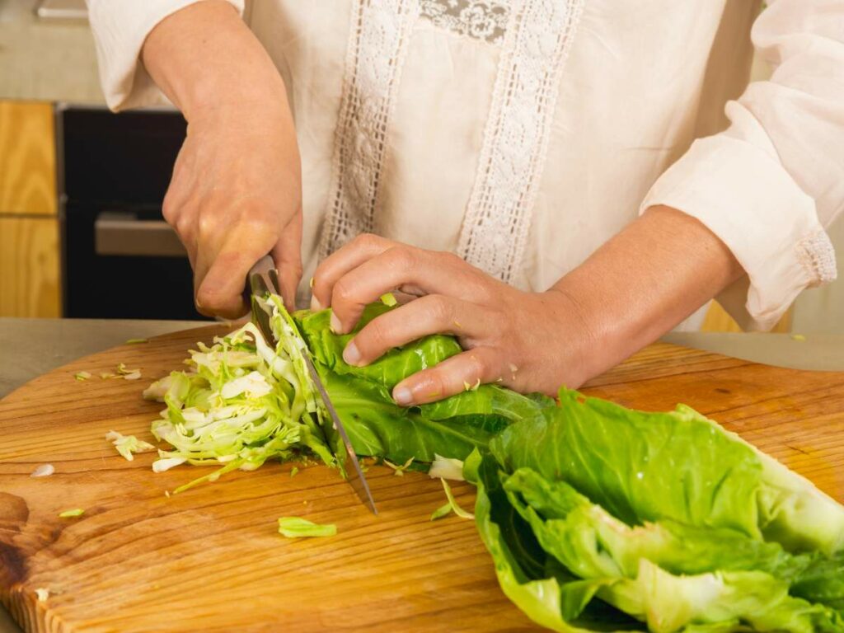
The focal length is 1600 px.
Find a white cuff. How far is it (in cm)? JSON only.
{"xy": [751, 218], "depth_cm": 103.9}
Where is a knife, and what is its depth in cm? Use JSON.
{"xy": [261, 321], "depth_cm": 100.1}
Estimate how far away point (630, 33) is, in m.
1.138
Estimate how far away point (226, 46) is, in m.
1.073
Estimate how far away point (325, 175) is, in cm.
121.6
